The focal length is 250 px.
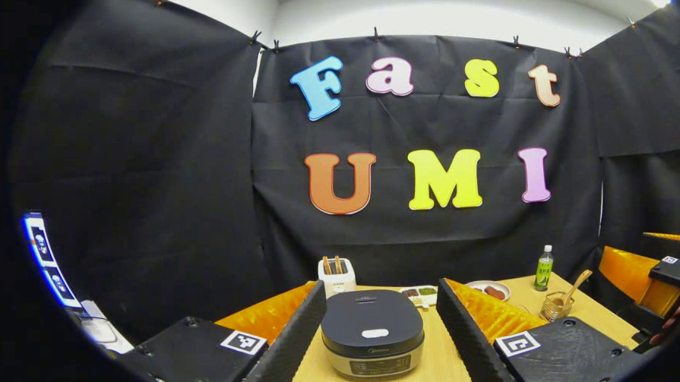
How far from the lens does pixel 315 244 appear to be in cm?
105.3

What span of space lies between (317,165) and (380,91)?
46.2 cm

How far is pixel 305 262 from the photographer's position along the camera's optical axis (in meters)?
1.095

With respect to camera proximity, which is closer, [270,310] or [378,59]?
[270,310]

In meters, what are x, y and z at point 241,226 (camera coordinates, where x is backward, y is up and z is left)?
(-1.013, -0.179, 0.443)

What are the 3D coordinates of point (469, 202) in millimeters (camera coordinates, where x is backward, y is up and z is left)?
(-926, -61, -549)

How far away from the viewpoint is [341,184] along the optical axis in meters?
1.044

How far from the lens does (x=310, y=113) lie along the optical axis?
1055 millimetres

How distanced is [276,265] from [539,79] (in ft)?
5.304

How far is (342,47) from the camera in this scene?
1017 mm

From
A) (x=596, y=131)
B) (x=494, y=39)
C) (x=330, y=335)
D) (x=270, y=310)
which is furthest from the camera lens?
(x=494, y=39)

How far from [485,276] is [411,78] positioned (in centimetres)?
110.0

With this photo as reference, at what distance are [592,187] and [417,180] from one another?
83.3 centimetres

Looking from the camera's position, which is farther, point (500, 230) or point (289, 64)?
point (289, 64)

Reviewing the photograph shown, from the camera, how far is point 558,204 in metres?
0.728

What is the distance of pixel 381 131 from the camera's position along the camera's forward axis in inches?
39.37

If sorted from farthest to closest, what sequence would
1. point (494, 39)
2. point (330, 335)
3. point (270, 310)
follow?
point (494, 39)
point (330, 335)
point (270, 310)

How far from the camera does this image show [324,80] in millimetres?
1034

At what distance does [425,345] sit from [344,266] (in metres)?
0.428

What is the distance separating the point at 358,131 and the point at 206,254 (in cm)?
86.8

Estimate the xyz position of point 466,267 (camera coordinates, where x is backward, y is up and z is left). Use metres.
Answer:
(-0.927, -0.402, -0.543)

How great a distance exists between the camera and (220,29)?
0.763 m
